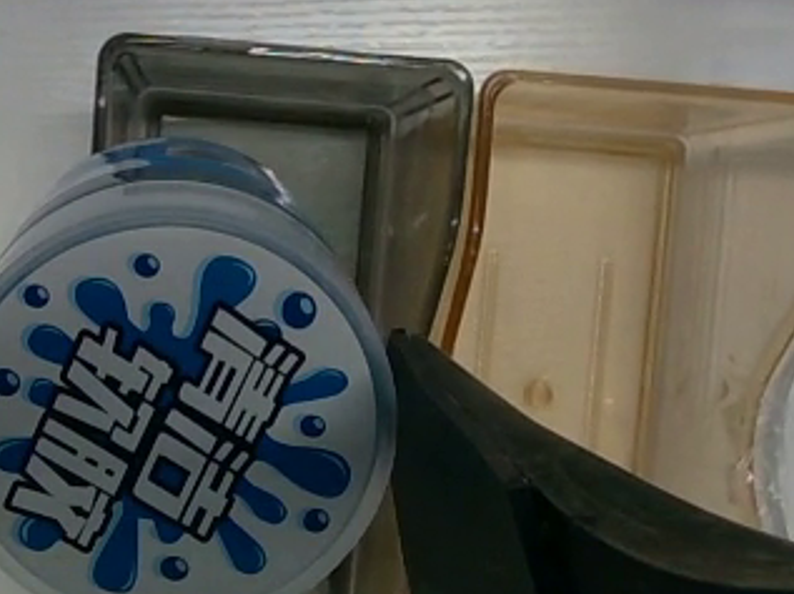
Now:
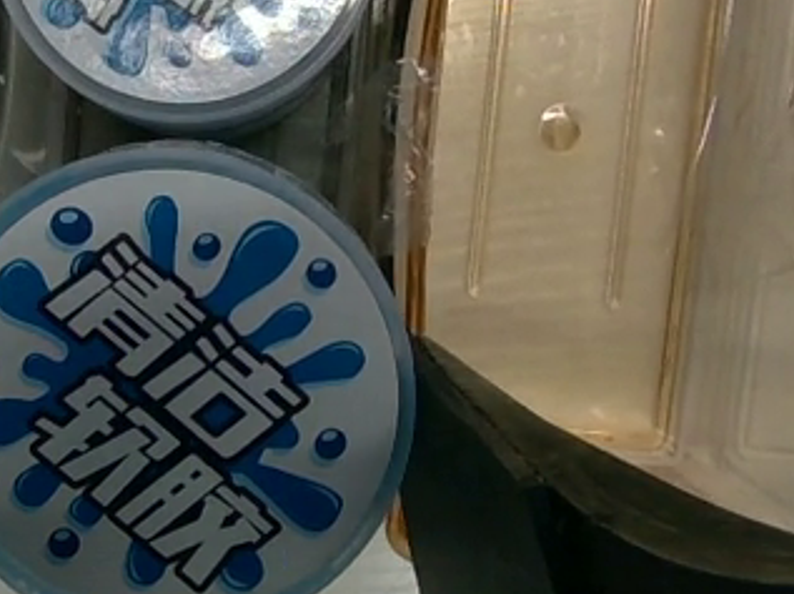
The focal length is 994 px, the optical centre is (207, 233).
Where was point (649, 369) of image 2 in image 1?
hidden
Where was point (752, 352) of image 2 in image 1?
hidden
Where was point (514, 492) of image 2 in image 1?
on the gripper
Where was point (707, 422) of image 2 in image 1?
out of view
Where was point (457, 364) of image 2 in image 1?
on the gripper
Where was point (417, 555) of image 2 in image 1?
on the gripper
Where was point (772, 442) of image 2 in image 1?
out of view
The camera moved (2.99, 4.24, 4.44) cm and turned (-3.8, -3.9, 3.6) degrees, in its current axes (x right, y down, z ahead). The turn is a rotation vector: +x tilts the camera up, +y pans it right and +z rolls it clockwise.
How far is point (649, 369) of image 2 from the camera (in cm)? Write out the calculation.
Same point in image 1: hidden, so can't triangulate
Estimated depth ~ 22.8 cm
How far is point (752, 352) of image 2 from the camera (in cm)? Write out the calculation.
Same point in image 1: hidden, so can't triangulate
Estimated depth ~ 20.6 cm
